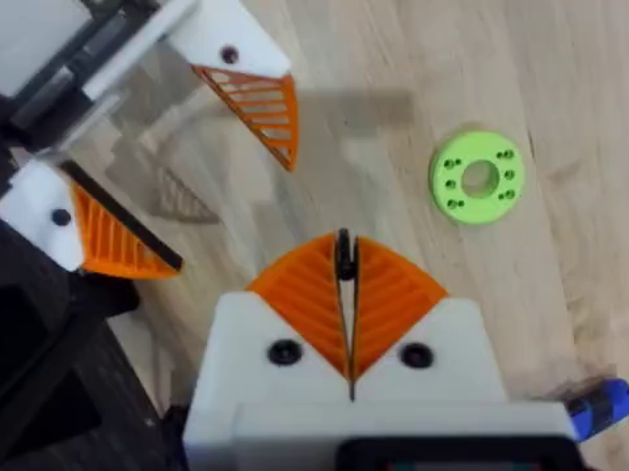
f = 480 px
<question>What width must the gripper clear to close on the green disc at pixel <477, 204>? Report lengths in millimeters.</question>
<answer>~90 mm</answer>
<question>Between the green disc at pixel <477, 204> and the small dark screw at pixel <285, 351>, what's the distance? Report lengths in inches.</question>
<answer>~13.9 in</answer>
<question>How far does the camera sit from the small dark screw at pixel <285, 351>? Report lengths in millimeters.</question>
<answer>~142 mm</answer>
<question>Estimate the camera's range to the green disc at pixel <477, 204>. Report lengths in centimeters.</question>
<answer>~45.6 cm</answer>
